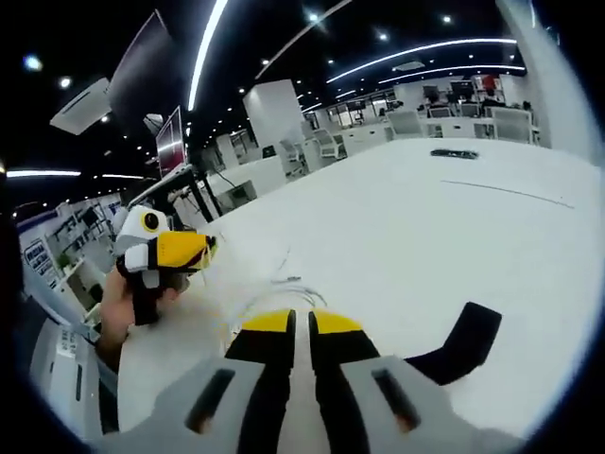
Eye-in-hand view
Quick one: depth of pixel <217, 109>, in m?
4.370 m
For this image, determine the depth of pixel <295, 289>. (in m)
0.189 m
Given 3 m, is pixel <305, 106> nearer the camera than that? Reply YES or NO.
NO
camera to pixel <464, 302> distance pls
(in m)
0.105 m
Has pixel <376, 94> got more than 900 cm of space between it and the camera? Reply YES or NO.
NO
